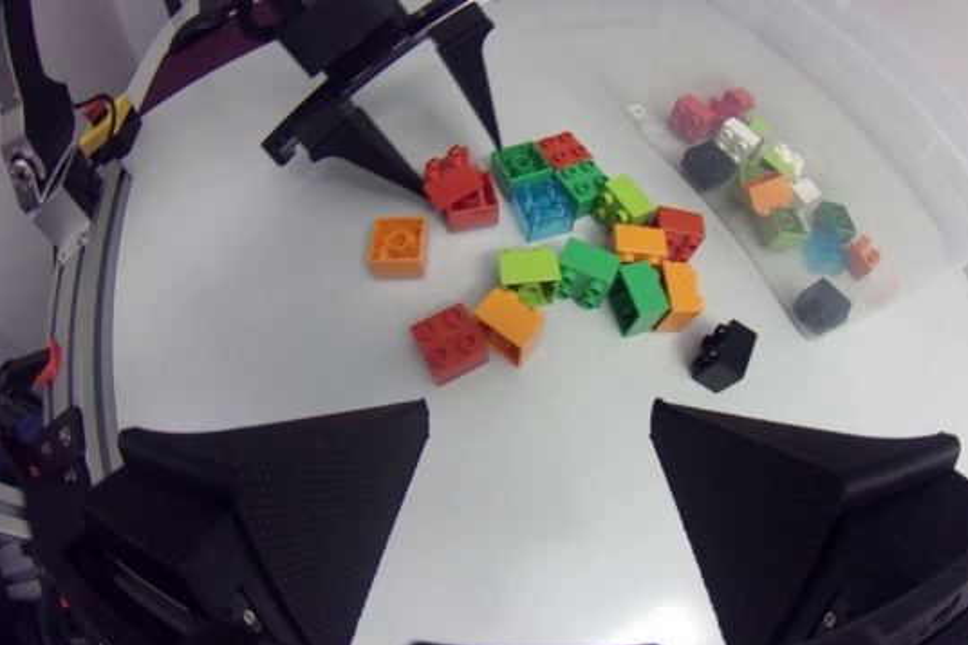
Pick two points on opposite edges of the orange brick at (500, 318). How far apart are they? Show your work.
Real size ~ 3.5 cm
Opposite edges: (480, 302), (535, 345)
Size in the image = sqrt((535 - 480)**2 + (345 - 302)**2) = 70 px
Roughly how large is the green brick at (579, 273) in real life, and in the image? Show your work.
Real size ~ 2.9 cm
Opposite edges: (560, 266), (610, 285)
Size in the image = sqrt((610 - 560)**2 + (285 - 266)**2) = 53 px
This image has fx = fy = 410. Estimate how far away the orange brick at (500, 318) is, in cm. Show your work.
Distance from the camera = focal length * real size / size in the image = 410 * 3.5 / 70 = 20.5 cm
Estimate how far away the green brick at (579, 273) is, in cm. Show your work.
Distance from the camera = focal length * real size / size in the image = 410 * 2.9 / 53 = 22.4 cm
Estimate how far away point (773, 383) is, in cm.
23.6
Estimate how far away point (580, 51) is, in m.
0.38
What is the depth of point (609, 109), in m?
0.34
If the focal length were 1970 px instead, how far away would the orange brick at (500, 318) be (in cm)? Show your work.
Distance from the camera = focal length * real size / size in the image = 1970 * 3.5 / 70 = 98.5 cm
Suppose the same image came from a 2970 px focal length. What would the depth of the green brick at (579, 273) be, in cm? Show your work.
Distance from the camera = focal length * real size / size in the image = 2970 * 2.9 / 53 = 162.5 cm
